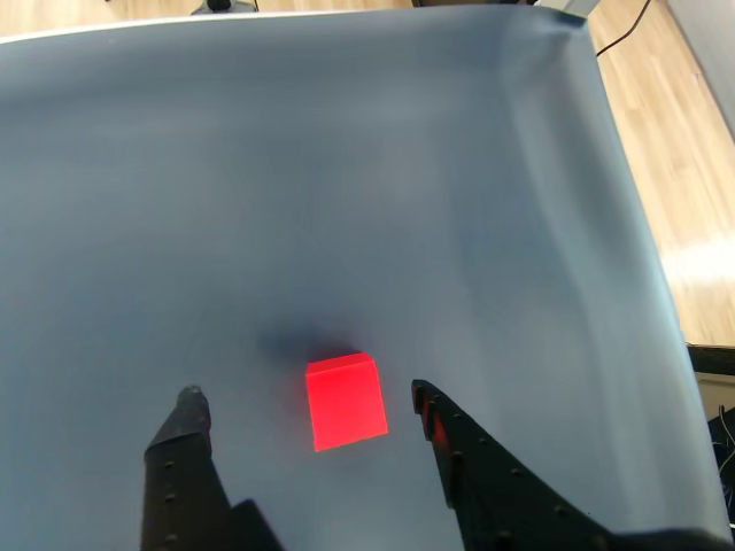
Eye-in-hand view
Compute the depth of the point at column 385, row 186 in camera coordinates.
Looks like 18 centimeters.

does the camera sit more than 9 centimeters from the point at column 391, row 191
Yes or no?
yes

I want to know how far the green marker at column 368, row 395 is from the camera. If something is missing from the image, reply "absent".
absent

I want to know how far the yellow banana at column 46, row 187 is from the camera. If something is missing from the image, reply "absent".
absent

depth from camera for the table at column 343, row 171
If something is missing from the image, reply "absent".
The camera is 18 centimeters from the table at column 343, row 171.

